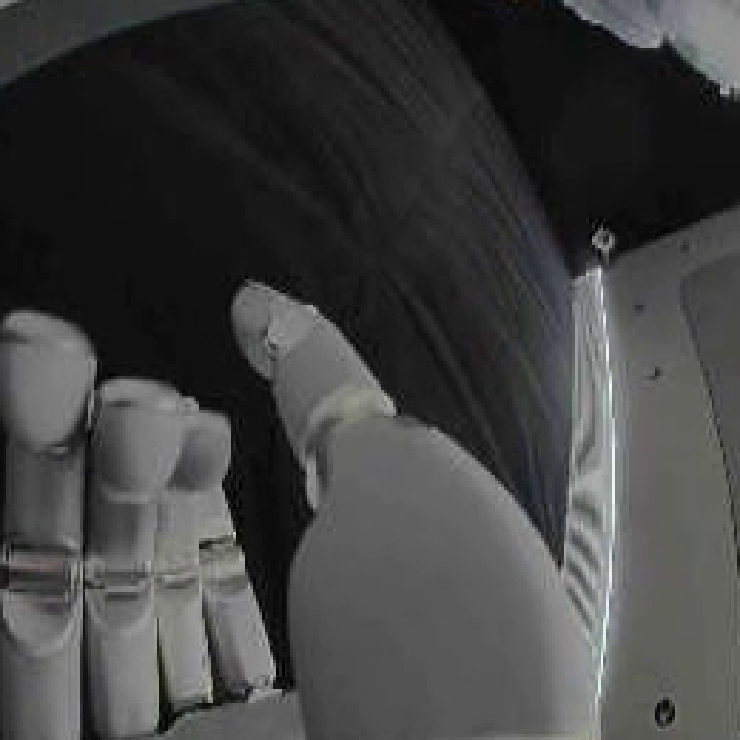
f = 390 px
Of the two, the spot at pixel column 499, row 217 and the spot at pixel column 212, row 101, the one nearest the camera is the spot at pixel column 212, row 101.
Of the two, the spot at pixel column 576, row 453 and the spot at pixel column 348, row 249, the one nearest the camera is the spot at pixel column 348, row 249.
Of the two, the spot at pixel column 422, row 377 and the spot at pixel column 590, row 422, the one nearest the camera is the spot at pixel column 422, row 377.
In camera coordinates, the spot at pixel column 508, row 257 has a depth of 1.87 m.
